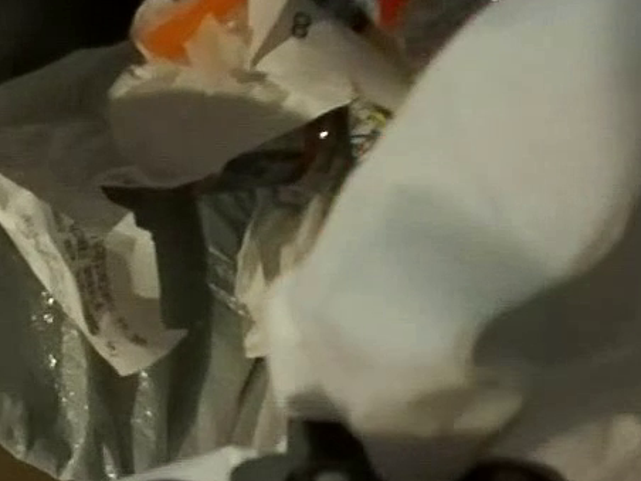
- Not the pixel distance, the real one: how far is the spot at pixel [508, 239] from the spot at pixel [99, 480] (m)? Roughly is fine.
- I get 0.24 meters.
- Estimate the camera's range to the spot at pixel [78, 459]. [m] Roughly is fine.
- The depth is 0.35 meters.
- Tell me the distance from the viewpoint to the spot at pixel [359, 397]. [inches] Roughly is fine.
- It's 6 inches away.
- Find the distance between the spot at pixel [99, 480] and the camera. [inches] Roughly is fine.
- Close to 14 inches.
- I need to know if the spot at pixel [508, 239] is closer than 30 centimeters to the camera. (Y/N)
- Y.
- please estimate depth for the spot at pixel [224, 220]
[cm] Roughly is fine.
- Depth: 40 centimeters.
